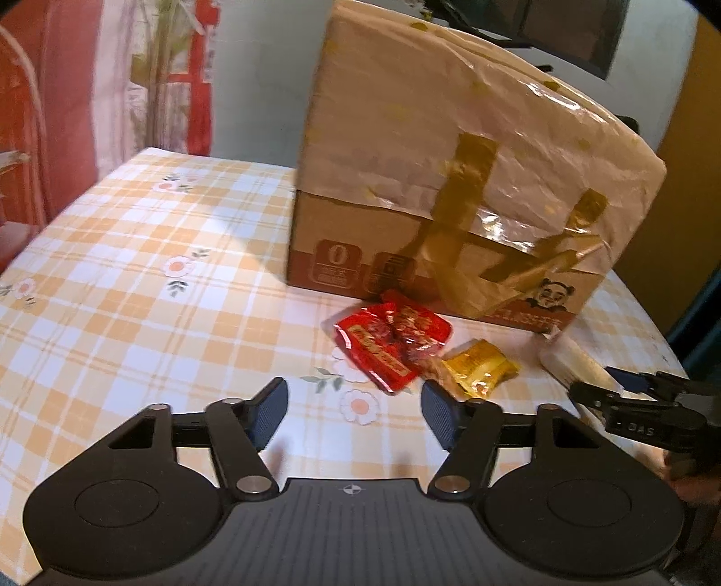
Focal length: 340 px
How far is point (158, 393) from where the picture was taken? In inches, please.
Roughly 7.3 in.
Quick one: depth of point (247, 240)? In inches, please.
Roughly 12.4 in from the viewpoint.
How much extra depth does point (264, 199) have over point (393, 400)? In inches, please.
My estimate is 6.3 in.
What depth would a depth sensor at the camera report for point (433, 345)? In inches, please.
About 10.0 in from the camera.
